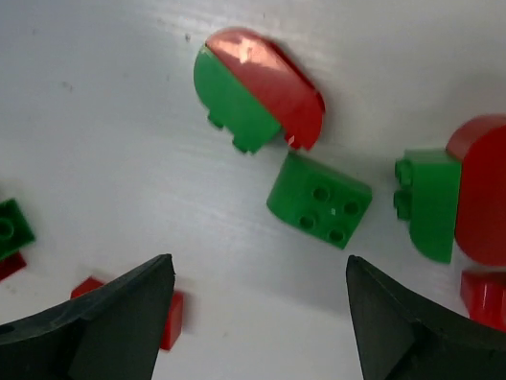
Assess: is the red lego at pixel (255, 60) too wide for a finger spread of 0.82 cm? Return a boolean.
True
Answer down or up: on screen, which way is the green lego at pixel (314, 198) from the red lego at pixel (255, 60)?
Down.
